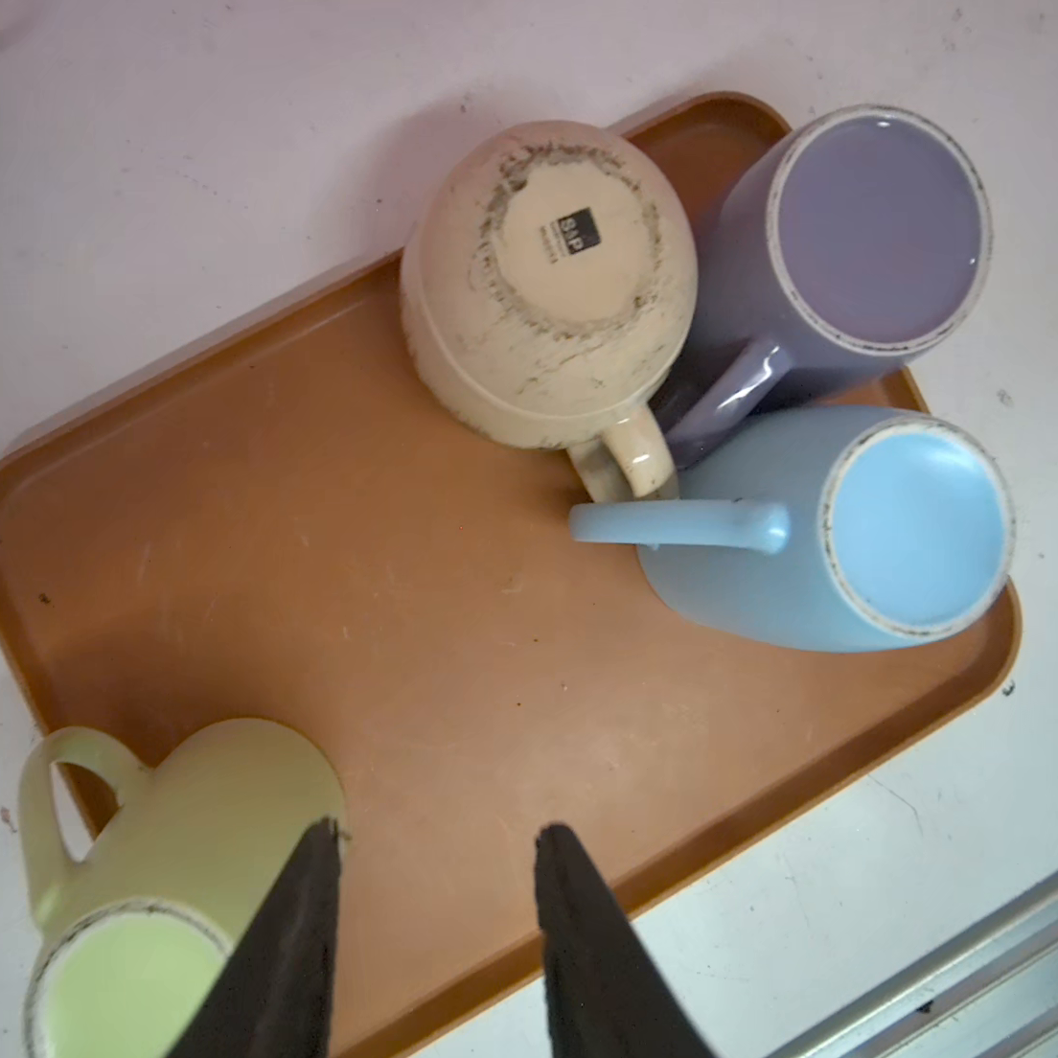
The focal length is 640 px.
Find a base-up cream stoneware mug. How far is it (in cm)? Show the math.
Location: (550, 250)
Edge pixels: (401, 289), (688, 323)
Span in pixels = sqrt((688 - 401)^2 + (323 - 289)^2) = 289 px
True span: about 9.1 cm
Depth = focal length * true span / span in pixels = 640 * 9.1 / 289 = 20.2 cm
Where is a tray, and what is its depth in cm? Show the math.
Location: (263, 541)
Edge pixels: (307, 298), (669, 892)
Span in pixels = sqrt((669 - 307)^2 + (892 - 298)^2) = 696 px
True span: about 27.3 cm
Depth = focal length * true span / span in pixels = 640 * 27.3 / 696 = 25.1 cm
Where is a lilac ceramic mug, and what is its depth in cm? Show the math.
Location: (850, 238)
Edge pixels: (754, 164), (857, 382)
Span in pixels = sqrt((857 - 754)^2 + (382 - 164)^2) = 241 px
True span: about 7.2 cm
Depth = focal length * true span / span in pixels = 640 * 7.2 / 241 = 19.1 cm
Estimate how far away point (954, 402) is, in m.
0.288
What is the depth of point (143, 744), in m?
0.260
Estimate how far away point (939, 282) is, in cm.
19.7
